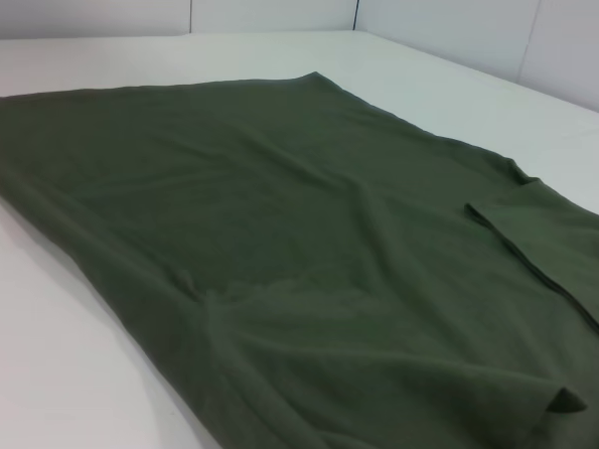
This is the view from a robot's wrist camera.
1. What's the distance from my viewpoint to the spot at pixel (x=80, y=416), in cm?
About 29 cm
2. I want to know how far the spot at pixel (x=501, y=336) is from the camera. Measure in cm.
About 38 cm
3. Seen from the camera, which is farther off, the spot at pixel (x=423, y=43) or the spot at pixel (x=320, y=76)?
The spot at pixel (x=423, y=43)
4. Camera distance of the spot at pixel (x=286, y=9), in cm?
About 115 cm
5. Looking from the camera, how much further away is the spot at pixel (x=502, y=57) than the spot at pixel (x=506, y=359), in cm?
About 68 cm
